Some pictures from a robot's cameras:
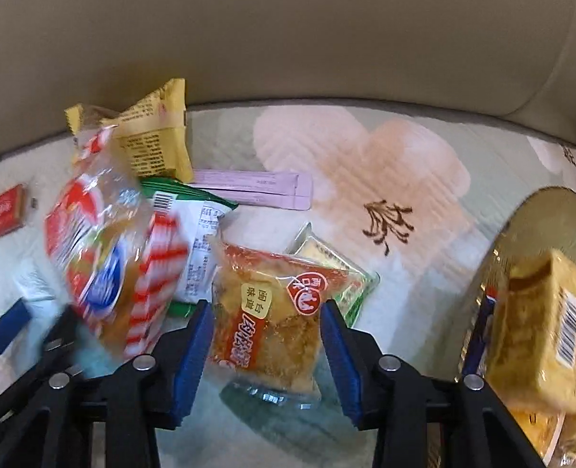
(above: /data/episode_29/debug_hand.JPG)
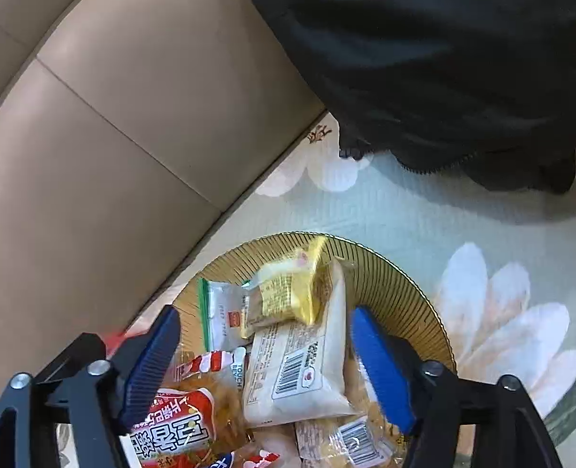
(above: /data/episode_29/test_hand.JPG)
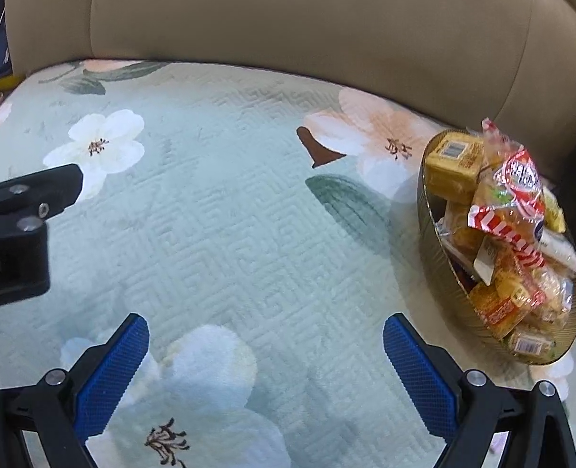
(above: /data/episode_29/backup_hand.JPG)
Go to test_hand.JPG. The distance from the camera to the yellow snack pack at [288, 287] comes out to 19.4 centimeters.
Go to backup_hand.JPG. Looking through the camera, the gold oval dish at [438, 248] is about 19.7 centimeters away.
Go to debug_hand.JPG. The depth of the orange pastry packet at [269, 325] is 12.3 centimeters.
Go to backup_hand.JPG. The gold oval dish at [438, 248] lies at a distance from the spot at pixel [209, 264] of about 17.7 centimeters.
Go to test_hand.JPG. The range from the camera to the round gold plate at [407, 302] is 17.1 centimeters.
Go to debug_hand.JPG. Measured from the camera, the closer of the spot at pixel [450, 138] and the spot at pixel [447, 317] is the spot at pixel [447, 317].
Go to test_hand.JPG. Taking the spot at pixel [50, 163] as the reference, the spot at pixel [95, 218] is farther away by 4.6 centimeters.
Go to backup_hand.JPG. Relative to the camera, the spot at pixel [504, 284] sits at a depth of 18.9 centimeters.
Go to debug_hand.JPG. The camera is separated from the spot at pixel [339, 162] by 19.2 centimeters.
